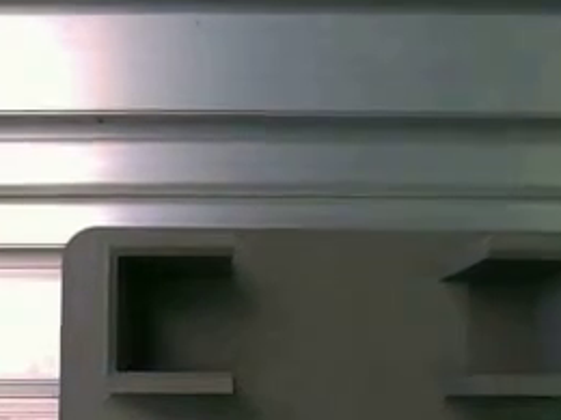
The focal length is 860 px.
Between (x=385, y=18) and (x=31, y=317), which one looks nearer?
(x=31, y=317)

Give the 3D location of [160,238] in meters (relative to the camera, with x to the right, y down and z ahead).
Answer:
(-0.029, 0.007, 0.206)

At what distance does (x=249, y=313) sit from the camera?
0.24 m

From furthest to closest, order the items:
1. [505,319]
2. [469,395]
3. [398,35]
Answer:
[398,35], [505,319], [469,395]

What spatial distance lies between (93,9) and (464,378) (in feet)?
0.50

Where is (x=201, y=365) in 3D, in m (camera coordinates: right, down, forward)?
(-0.022, 0.043, 0.237)

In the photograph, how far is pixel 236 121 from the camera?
261mm

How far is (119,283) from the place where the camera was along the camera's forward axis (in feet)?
0.68

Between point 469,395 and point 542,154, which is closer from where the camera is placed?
point 469,395

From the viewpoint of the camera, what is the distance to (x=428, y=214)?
26.1 cm

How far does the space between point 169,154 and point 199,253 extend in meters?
0.06

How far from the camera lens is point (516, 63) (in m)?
0.27

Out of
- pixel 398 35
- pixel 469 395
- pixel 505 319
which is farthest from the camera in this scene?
pixel 398 35

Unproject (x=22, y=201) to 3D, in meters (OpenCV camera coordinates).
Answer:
(-0.076, -0.003, 0.250)

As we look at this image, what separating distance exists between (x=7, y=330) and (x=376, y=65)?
5.30 inches

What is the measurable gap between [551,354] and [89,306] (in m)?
0.13

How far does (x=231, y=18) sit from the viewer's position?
0.875 feet

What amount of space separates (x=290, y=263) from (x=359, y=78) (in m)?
0.06

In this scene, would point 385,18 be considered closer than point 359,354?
No

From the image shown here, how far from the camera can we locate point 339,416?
238 millimetres

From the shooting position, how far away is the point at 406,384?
0.793 ft

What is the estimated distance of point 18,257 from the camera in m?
0.25

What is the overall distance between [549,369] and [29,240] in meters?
0.15
